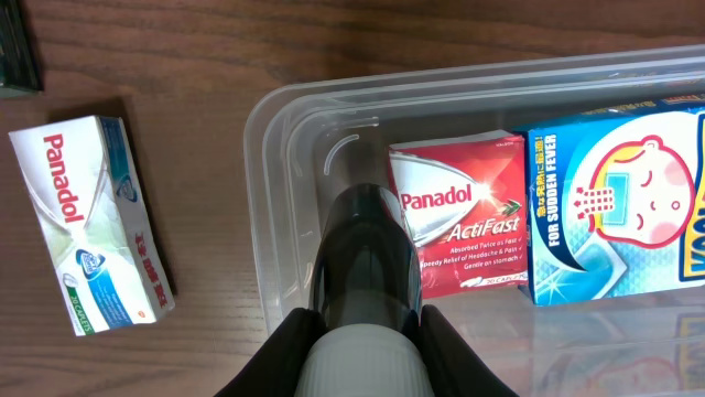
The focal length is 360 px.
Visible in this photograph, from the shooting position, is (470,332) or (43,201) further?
(470,332)

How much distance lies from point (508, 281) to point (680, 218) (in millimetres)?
99

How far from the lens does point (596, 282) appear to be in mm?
195

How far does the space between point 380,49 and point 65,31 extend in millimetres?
183

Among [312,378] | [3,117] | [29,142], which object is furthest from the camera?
[3,117]

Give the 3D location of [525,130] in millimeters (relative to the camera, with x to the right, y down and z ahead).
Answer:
(89, -36, 187)

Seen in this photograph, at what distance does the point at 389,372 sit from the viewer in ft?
0.222

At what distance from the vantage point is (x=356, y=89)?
8.31 inches

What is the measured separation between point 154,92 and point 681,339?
0.374 metres

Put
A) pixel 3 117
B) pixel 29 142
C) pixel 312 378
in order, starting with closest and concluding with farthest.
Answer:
pixel 312 378, pixel 29 142, pixel 3 117

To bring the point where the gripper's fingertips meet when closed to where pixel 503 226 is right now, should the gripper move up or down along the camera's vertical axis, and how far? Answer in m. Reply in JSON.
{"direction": "up", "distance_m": 0.020}

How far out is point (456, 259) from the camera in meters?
0.185

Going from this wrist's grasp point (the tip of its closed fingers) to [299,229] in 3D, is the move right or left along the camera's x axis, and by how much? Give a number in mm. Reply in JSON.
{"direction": "left", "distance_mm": 34}

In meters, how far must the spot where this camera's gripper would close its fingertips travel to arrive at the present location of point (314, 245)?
0.132

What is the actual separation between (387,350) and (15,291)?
275 mm

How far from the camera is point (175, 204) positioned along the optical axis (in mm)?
221

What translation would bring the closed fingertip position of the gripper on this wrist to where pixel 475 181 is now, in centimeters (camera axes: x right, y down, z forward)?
(6.1, -4.3, 8.5)

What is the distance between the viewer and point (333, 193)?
219 mm

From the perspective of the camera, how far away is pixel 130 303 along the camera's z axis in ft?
0.650

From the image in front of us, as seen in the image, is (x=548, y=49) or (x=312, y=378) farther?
(x=548, y=49)

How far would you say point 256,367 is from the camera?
0.206ft

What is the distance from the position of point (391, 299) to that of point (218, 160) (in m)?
0.166

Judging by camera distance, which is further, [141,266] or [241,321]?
[241,321]

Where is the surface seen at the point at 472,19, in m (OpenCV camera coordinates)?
(0.068, -0.105, 0.207)

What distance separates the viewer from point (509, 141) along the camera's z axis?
181 mm

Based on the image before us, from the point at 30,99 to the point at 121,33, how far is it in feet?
0.225

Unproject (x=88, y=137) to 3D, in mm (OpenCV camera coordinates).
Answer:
(-140, -33, 186)
